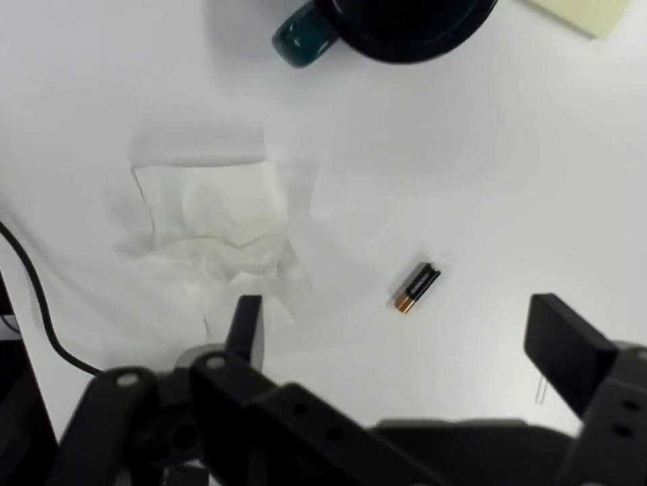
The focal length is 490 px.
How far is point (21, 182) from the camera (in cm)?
38.3
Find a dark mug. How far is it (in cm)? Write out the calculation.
Location: (402, 31)
Edges: (275, 33), (472, 33)
Span in the image = 472 - 275 = 197 px
Physical span ≈ 10.2 cm
Depth = focal length × physical span / span in the image = 490 × 10.2 / 197 = 25.4 cm
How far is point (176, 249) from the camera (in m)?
0.415
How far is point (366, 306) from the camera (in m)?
0.454
